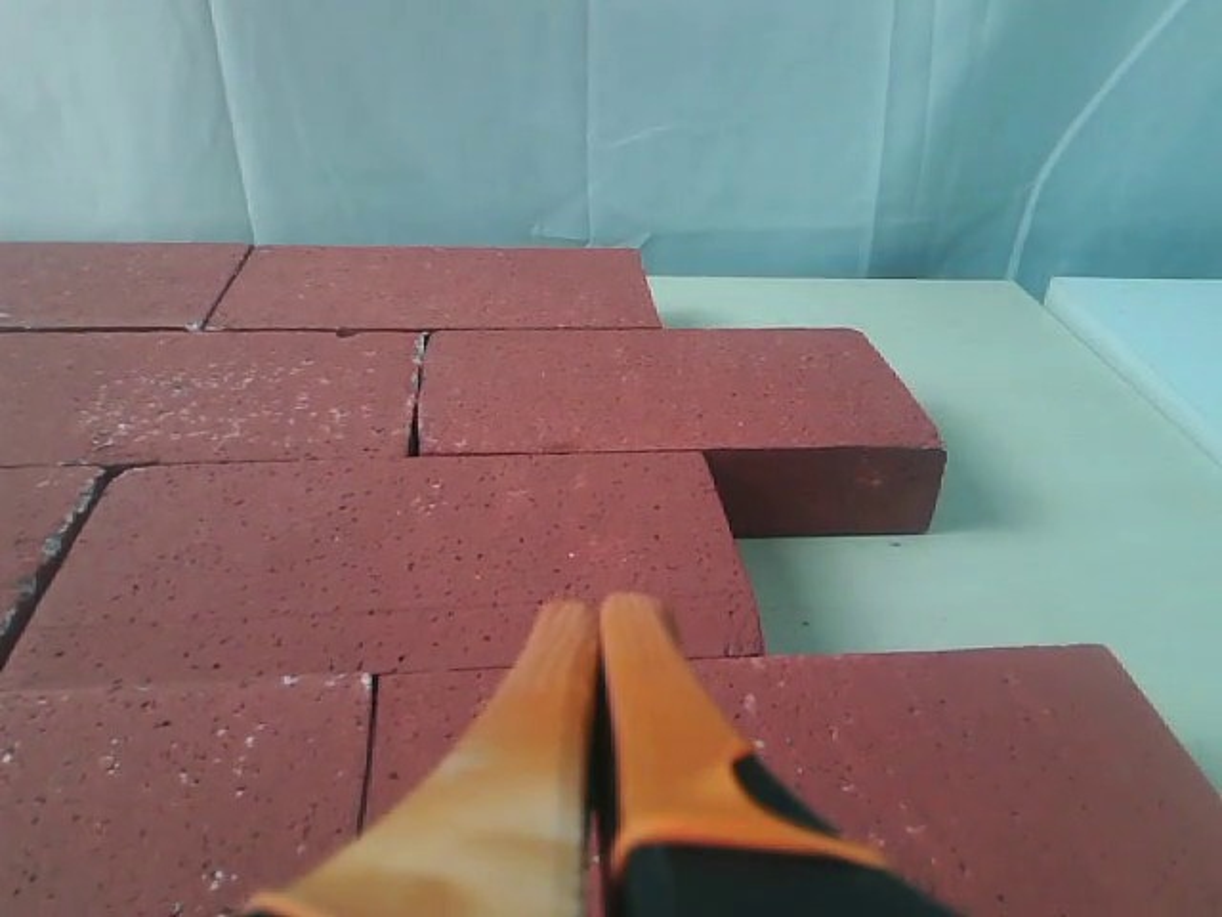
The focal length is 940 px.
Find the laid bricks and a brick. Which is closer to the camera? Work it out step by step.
Laid bricks: pixel (384, 545), depth: about 34.4 cm
Brick: pixel (669, 392), depth: about 44.9 cm
Compare the depths: 34.4 < 44.9
Answer: laid bricks
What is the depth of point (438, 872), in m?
0.062
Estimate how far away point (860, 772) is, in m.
0.272
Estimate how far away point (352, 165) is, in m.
0.680
